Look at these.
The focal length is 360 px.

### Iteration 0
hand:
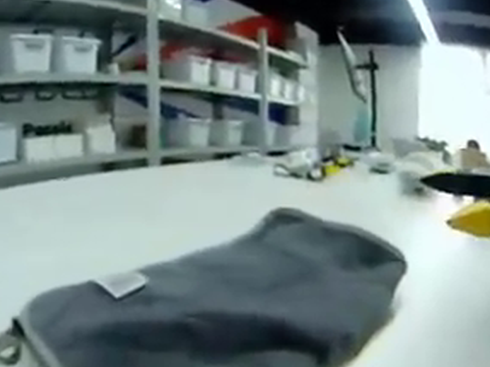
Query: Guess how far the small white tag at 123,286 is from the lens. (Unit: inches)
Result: 9.7

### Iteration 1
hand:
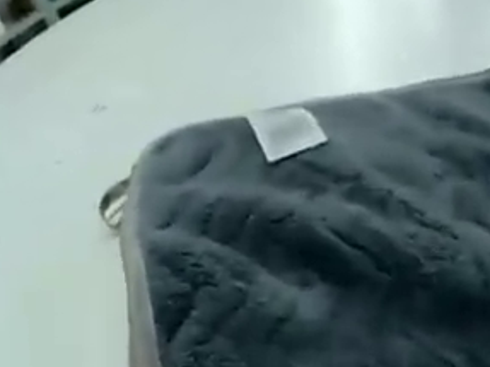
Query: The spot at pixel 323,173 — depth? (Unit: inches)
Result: 5.5

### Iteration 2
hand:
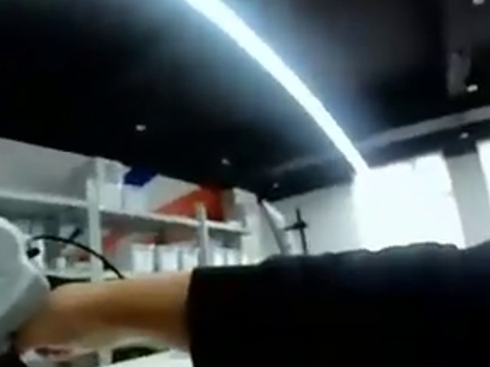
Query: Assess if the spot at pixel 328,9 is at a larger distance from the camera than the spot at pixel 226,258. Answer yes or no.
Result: No.
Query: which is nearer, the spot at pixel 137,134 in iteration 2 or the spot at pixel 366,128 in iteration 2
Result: spot at pixel 137,134 in iteration 2

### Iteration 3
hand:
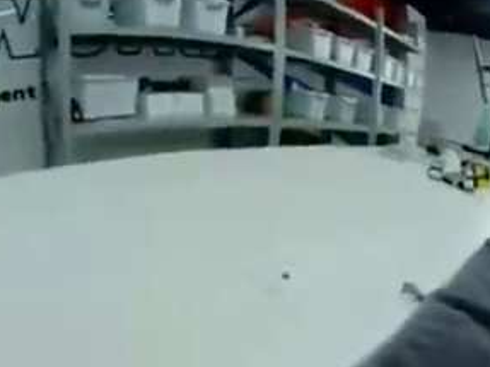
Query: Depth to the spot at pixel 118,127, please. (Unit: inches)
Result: 77.2
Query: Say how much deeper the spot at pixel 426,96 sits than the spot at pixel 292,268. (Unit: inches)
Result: 182.8
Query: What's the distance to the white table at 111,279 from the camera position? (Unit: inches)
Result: 12.9
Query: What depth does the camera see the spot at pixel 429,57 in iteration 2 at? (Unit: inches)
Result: 134.9
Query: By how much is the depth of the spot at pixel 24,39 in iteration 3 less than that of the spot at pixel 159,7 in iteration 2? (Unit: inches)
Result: 13.8
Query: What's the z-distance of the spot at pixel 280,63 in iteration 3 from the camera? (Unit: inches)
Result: 100.2
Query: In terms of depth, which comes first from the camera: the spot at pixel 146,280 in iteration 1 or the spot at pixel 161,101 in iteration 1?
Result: spot at pixel 146,280 in iteration 1
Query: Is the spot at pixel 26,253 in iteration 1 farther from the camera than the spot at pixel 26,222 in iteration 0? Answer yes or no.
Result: No.
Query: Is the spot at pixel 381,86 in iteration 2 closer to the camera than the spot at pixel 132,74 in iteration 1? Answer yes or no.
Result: No.
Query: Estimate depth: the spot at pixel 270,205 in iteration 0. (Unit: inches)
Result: 28.2
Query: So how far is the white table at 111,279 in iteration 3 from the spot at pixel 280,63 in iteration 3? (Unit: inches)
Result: 96.6
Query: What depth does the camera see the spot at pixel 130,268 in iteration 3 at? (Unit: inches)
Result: 13.8
